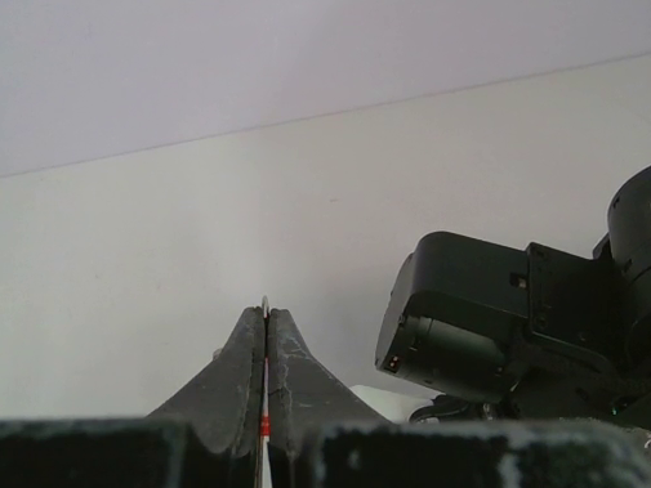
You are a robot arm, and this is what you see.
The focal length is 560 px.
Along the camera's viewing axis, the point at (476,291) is 0.220 meters out.
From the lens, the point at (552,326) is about 0.214 meters away.
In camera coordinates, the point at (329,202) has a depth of 0.632 meters.
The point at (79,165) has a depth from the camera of 0.685 meters.
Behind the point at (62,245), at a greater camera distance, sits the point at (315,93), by 0.149 meters.
